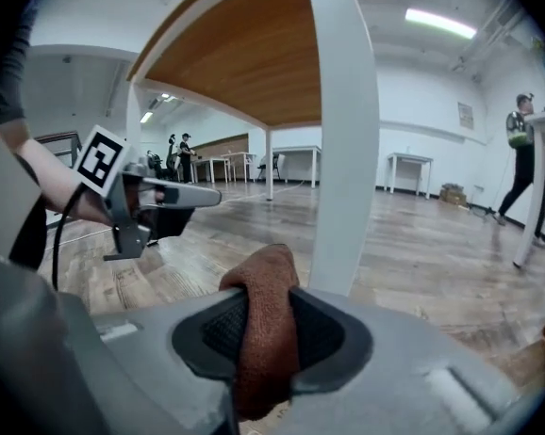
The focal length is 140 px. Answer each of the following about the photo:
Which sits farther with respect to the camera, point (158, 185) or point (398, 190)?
point (398, 190)

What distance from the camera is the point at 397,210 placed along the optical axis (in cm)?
102.8

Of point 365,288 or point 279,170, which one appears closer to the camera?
point 365,288

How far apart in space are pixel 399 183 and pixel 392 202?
1.71 metres

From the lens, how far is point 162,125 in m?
4.93

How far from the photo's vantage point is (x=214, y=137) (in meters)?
4.13

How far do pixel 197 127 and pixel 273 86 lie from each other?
5323 millimetres

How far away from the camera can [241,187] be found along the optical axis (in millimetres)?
2437

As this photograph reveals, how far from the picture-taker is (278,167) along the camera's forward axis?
3.59 metres

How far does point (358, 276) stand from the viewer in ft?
1.18

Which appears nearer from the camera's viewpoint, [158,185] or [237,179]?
[158,185]

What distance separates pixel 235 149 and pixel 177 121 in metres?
3.65

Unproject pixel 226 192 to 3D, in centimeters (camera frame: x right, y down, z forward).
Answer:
(-65.0, -35.4, 195.1)

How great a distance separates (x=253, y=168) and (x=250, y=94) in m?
3.16

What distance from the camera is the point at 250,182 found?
364.8 cm

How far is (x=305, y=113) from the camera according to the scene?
885mm

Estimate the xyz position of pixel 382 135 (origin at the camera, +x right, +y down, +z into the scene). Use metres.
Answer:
(2.239, -1.685, 2.208)
